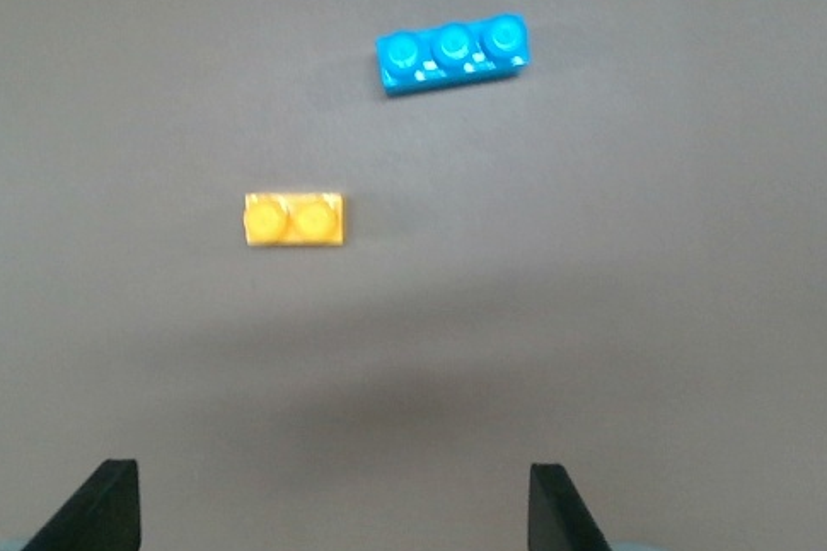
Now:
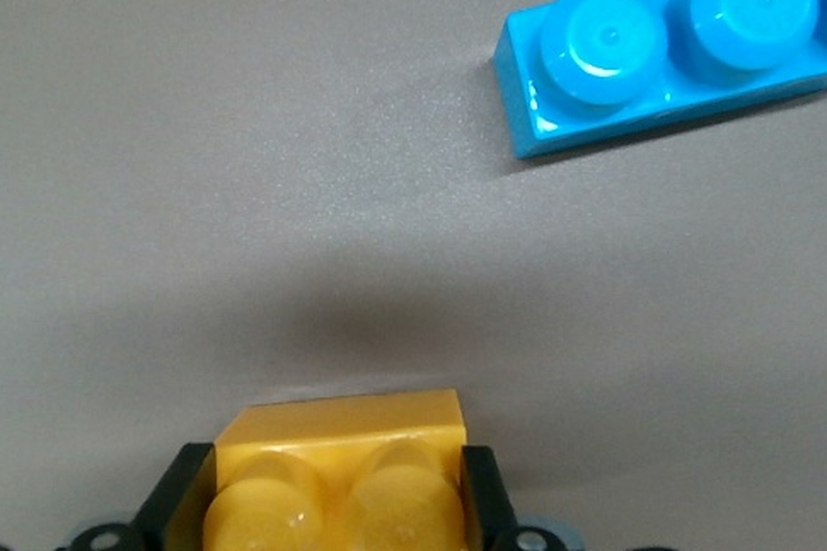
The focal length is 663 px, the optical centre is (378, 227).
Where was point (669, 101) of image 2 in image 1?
[430, 75]
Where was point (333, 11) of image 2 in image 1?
[312, 26]
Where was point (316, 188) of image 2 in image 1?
[300, 101]
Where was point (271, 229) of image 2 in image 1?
[280, 117]
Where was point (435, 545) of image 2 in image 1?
[332, 220]
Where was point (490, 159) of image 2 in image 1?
[373, 93]
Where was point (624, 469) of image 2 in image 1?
[419, 227]
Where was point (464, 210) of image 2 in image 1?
[361, 115]
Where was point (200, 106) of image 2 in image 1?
[253, 63]
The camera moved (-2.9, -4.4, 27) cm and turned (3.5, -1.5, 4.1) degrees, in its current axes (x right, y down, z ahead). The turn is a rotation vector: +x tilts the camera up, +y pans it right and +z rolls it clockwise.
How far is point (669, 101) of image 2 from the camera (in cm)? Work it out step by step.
Same point in image 1: (430, 75)
Lens distortion: small
Corrected for the turn = (430, 75) rotated by (-3.5, 1.5, -4.1) degrees = (437, 113)
Parallax in x = 437 - 669 = -232 px
Pixels from centre = 437 - 378 = 59 px
Depth = (focal length * move right - pixels from centre * move ahead) / parallax = (663 * (-2.9) - 59 * 27) / (-232) = (-1922.7 - 1593) / (-232) = -3515.7 / (-232) = 15.2 cm
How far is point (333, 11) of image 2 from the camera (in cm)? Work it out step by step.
Same point in image 1: (312, 26)
Lens distortion: small
Corrected for the turn = (312, 26) rotated by (-3.5, 1.5, -4.1) degrees = (318, 74)
Parallax in y = 74 - 11 = 63 px
Pixels from centre = 74 - 227 = -153 px
Depth = (focal length * move down - pixels from centre * move ahead) / parallax = (663 * (-4.4) - (-153) * 27) / 63 = (-2917.2 - (-4131)) / 63 = 1213.8 / 63 = 19.3 cm
